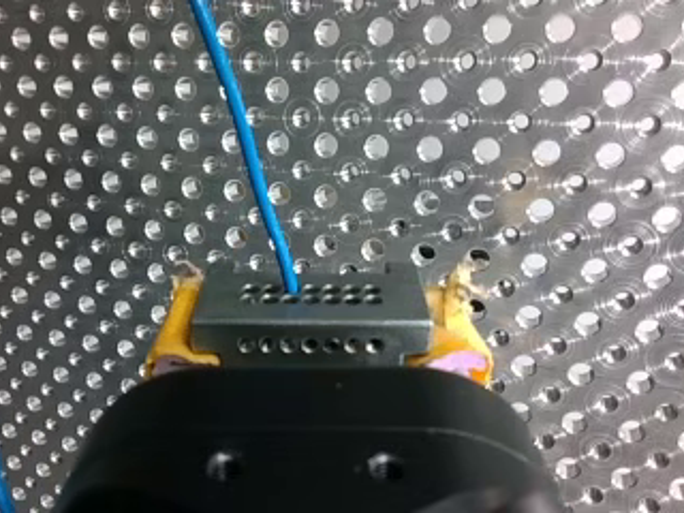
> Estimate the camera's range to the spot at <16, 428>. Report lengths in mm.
330 millimetres
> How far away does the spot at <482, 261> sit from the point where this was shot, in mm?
241 millimetres
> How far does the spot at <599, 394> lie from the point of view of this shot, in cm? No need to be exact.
24 centimetres
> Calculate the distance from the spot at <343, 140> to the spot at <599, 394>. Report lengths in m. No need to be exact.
0.13 metres
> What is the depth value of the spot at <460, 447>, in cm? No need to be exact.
8 centimetres
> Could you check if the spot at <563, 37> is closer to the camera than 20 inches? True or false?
True
